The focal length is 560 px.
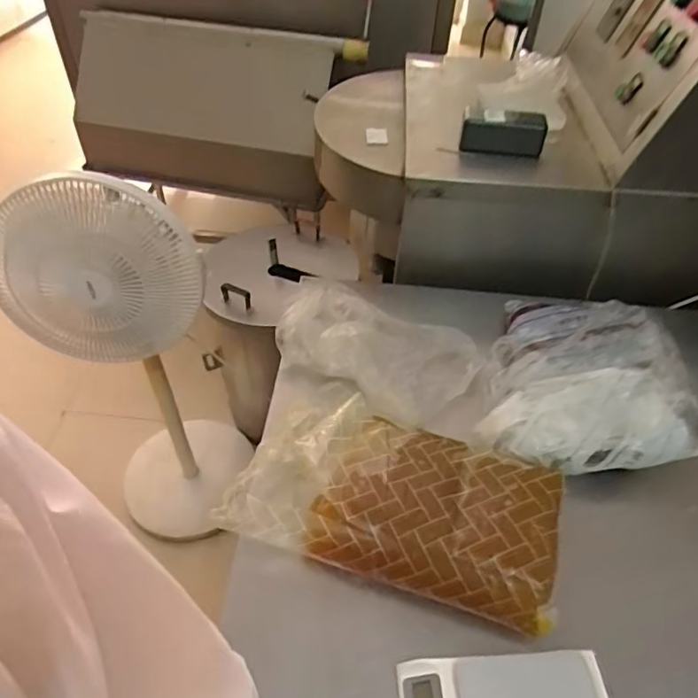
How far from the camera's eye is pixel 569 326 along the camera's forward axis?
794 mm

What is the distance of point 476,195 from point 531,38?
1.270 metres

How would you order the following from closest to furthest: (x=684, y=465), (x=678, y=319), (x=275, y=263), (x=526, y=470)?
(x=526, y=470) → (x=684, y=465) → (x=678, y=319) → (x=275, y=263)

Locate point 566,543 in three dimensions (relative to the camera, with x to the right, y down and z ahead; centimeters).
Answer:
(28.4, 25.4, 73.0)

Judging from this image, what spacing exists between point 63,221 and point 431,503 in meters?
0.754

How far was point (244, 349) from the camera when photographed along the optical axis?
1.450 meters

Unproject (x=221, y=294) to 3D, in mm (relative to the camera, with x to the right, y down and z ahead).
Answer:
(-299, -128, 1315)

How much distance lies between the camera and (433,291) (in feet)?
3.119

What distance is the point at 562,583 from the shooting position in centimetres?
71.4

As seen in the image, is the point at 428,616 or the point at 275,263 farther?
the point at 275,263

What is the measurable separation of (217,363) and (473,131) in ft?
3.071

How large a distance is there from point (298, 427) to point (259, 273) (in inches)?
31.21

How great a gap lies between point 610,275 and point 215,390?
107.4cm

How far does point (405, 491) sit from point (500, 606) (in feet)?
0.466

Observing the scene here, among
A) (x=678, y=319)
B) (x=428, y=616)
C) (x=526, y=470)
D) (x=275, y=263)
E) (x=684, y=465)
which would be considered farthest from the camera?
(x=275, y=263)

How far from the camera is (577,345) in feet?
2.466

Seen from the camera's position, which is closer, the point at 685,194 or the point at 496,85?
the point at 685,194

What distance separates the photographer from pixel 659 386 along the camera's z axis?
662mm

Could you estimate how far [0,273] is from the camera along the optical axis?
2.993ft

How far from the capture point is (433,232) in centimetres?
91.0

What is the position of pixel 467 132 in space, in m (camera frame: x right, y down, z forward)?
(0.184, -0.336, 0.869)

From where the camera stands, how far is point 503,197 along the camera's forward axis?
33.84 inches

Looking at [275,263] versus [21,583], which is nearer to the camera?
[21,583]
